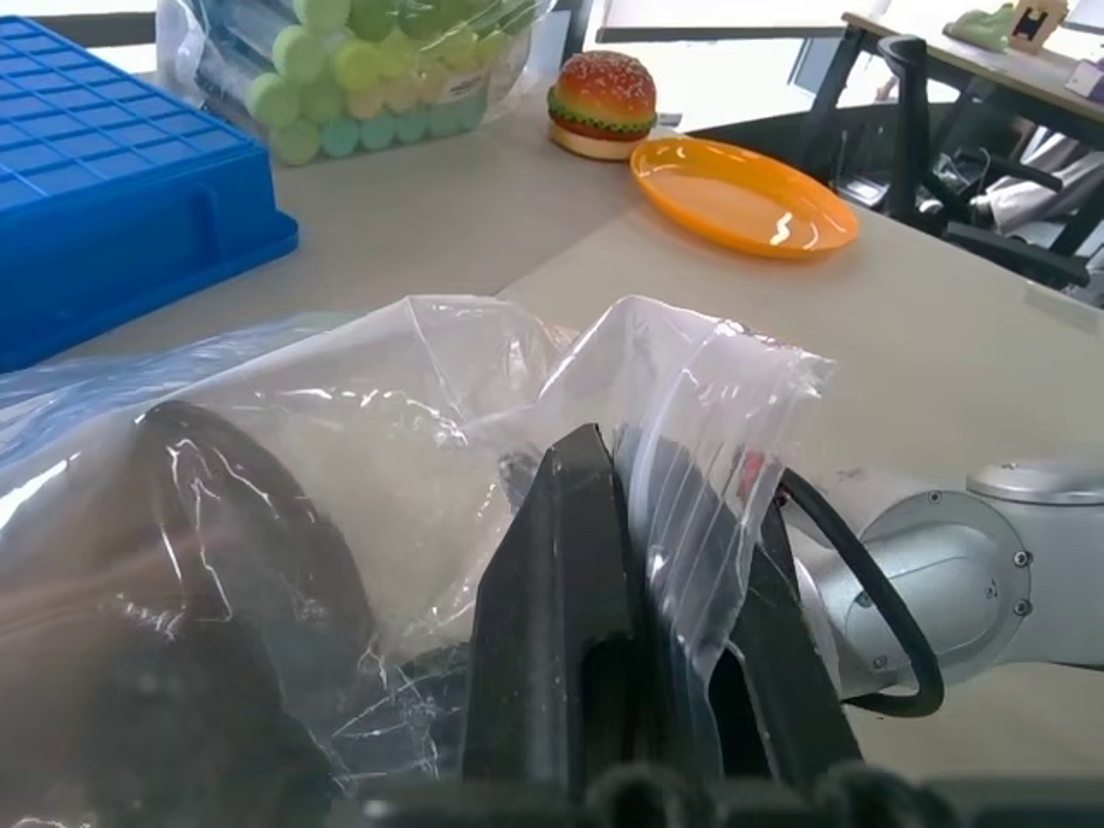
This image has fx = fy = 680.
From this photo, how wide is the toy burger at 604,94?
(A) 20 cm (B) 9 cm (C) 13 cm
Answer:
(B) 9 cm
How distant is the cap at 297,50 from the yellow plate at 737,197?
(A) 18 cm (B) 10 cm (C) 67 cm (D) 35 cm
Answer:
(D) 35 cm
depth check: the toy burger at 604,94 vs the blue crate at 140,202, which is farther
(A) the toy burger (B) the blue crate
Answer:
(A) the toy burger
